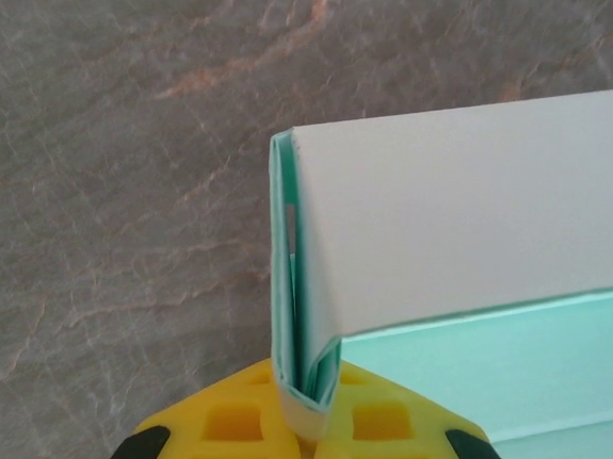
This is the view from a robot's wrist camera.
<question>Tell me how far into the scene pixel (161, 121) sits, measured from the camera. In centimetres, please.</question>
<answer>Around 20.7 cm</answer>
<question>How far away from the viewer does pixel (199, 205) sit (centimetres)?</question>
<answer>Around 20.4 cm</answer>
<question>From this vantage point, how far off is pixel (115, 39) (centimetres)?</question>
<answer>Around 20.9 cm</answer>
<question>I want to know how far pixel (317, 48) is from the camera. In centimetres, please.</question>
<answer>Around 22.0 cm</answer>
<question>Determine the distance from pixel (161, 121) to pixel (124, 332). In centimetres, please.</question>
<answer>Around 10.3 cm</answer>
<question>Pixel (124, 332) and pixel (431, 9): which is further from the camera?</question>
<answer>Pixel (431, 9)</answer>
